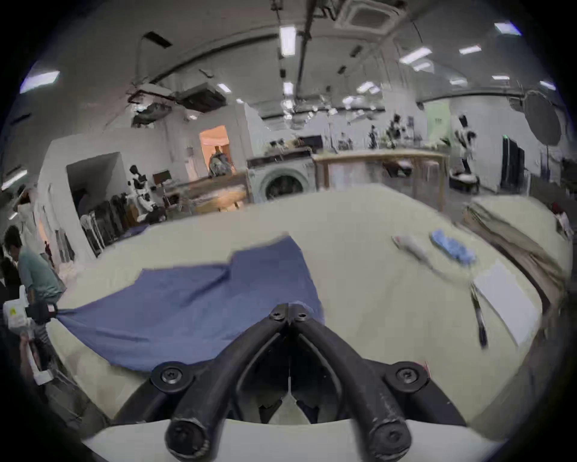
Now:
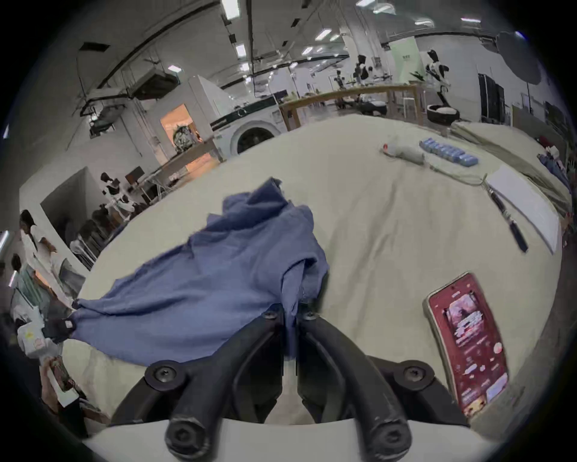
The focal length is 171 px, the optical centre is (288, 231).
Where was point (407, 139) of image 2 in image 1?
[419, 226]
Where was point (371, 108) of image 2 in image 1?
[397, 168]
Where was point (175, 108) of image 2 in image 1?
[216, 126]
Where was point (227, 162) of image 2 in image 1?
[254, 206]
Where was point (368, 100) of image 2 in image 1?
[395, 160]
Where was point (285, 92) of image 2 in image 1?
[319, 137]
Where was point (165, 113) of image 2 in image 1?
[205, 128]
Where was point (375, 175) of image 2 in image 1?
[380, 269]
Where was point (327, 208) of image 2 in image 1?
[336, 293]
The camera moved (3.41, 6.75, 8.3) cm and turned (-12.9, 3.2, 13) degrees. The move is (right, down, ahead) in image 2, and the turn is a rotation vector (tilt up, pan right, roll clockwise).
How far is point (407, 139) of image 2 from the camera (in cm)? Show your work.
In image 1: (419, 226)
Lens distortion: too large to triangulate
Depth ≈ 39.1 cm
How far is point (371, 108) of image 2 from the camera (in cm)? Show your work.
In image 1: (397, 168)
Lens distortion: too large to triangulate
Depth ≈ 288.7 cm
